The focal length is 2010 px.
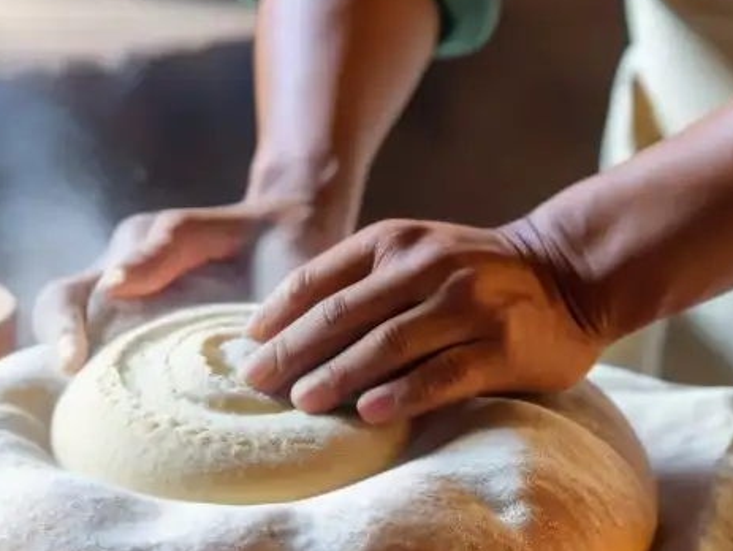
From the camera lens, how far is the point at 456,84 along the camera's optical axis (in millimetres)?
2764

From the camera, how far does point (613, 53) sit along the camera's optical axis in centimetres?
284

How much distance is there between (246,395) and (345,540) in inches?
6.4

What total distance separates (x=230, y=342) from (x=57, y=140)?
1035mm

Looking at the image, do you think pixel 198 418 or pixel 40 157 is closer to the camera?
pixel 198 418

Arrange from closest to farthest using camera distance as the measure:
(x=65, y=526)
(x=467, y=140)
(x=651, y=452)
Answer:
1. (x=65, y=526)
2. (x=651, y=452)
3. (x=467, y=140)

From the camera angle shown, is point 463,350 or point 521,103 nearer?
point 463,350

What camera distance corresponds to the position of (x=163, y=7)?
2566 millimetres

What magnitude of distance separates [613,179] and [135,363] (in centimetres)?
34

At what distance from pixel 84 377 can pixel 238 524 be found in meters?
0.22

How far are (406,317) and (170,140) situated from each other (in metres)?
1.21

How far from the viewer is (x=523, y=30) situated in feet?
9.07

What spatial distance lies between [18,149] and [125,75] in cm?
16

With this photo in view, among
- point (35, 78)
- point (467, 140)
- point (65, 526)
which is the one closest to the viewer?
point (65, 526)

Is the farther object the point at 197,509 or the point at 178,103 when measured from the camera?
the point at 178,103

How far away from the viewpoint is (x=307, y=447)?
3.94ft

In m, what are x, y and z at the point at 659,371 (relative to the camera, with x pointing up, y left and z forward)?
(-0.09, -0.27, 1.83)

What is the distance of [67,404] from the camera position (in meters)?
1.28

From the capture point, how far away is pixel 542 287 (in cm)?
129

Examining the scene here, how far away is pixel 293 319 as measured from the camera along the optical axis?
1.27m

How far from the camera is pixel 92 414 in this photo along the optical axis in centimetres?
124

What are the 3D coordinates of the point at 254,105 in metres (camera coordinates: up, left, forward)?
(0.21, 0.14, 2.49)

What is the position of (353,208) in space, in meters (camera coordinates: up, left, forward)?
(0.05, 0.01, 1.60)
